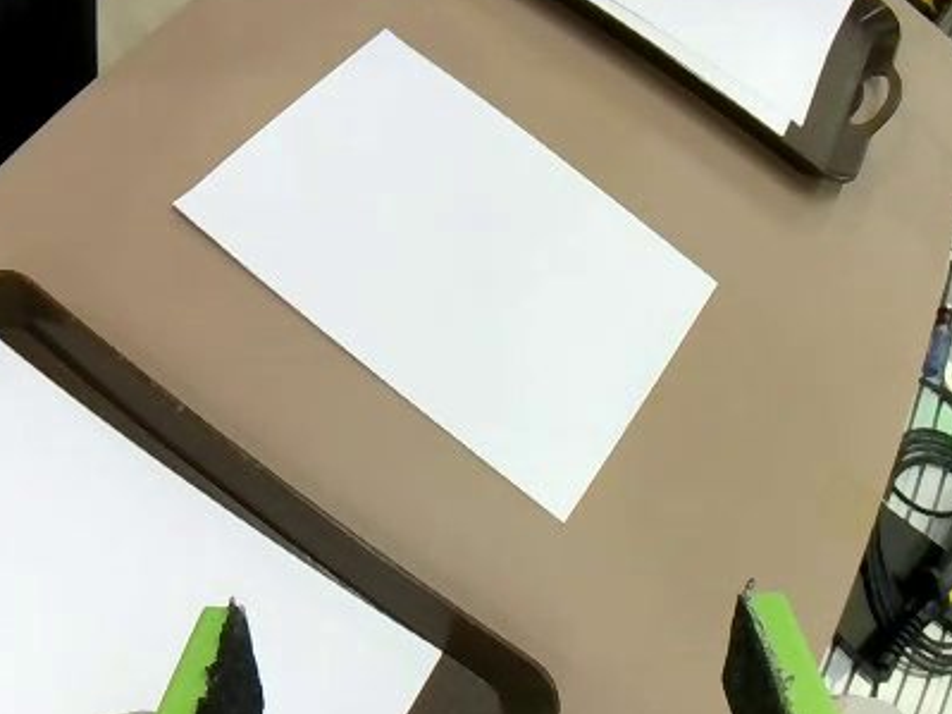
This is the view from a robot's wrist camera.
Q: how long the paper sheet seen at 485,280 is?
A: 29.3 centimetres.
